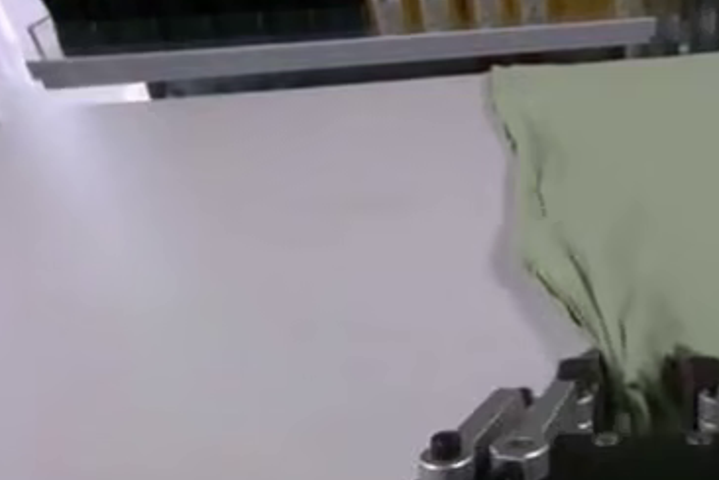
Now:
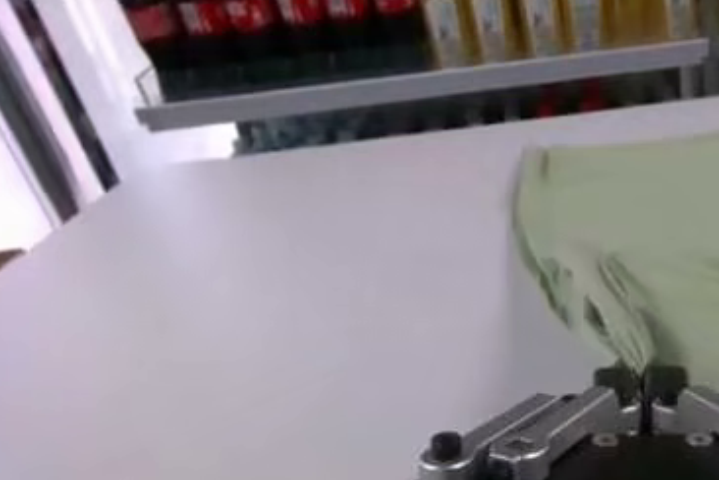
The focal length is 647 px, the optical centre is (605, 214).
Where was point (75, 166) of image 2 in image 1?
out of view
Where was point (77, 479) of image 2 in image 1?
out of view
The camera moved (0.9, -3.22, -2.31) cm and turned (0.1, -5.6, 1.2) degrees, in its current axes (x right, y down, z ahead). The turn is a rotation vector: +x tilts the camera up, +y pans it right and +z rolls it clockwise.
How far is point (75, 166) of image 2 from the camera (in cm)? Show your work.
Same point in image 1: out of view, so can't triangulate
Depth ≈ 173.5 cm
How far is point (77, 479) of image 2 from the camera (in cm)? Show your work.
Same point in image 1: out of view, so can't triangulate
Depth ≈ 26.4 cm
